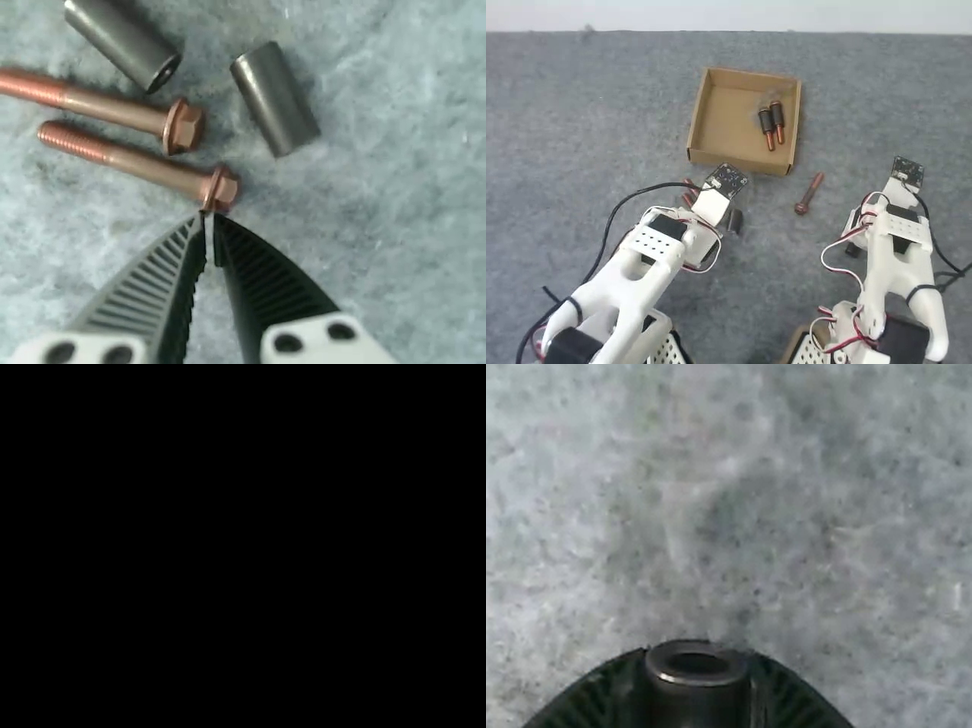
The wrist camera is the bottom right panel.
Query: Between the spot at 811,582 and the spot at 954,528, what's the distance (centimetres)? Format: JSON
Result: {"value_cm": 2.7}
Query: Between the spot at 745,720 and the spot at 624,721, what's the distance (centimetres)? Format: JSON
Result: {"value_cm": 2.1}
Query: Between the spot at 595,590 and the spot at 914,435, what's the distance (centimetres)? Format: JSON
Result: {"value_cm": 6.5}
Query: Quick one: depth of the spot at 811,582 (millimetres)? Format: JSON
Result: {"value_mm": 120}
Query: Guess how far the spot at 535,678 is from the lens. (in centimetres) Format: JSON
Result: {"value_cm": 12.8}
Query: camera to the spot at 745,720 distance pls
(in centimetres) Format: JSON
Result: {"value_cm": 11.3}
